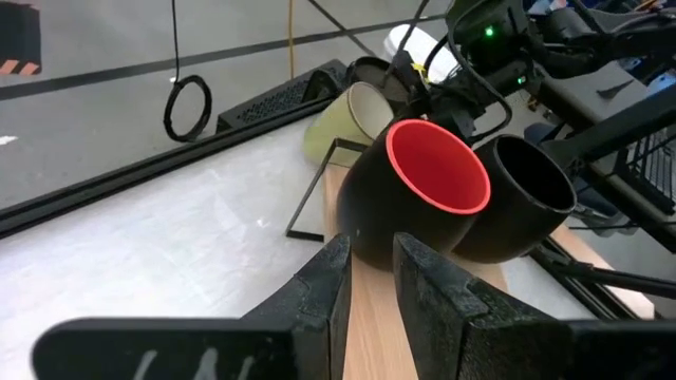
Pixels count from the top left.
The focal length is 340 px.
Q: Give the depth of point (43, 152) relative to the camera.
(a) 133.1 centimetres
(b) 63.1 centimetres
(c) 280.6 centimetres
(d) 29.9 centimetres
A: a
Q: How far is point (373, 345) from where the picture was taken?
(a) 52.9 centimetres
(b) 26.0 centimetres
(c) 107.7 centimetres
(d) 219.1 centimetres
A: b
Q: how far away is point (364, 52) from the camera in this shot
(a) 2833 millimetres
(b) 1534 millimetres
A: a
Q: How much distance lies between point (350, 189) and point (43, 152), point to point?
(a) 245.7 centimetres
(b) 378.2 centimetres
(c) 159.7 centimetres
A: c
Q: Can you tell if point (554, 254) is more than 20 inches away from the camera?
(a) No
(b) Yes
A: b
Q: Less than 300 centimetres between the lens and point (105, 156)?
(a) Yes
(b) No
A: a
